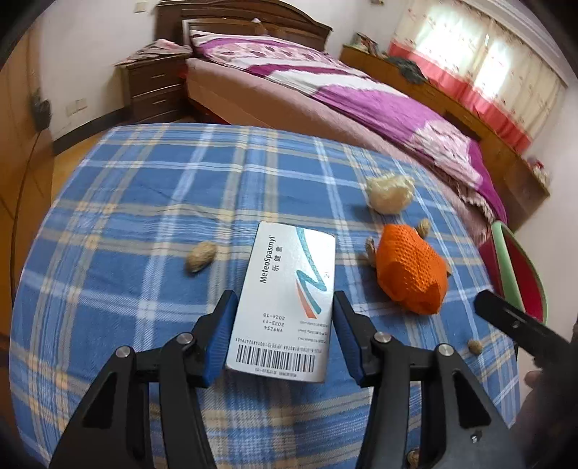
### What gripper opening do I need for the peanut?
0.016 metres.

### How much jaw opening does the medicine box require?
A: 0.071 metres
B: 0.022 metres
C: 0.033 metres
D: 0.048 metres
D

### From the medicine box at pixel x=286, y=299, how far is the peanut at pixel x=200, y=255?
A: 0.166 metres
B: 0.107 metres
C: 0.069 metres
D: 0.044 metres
C

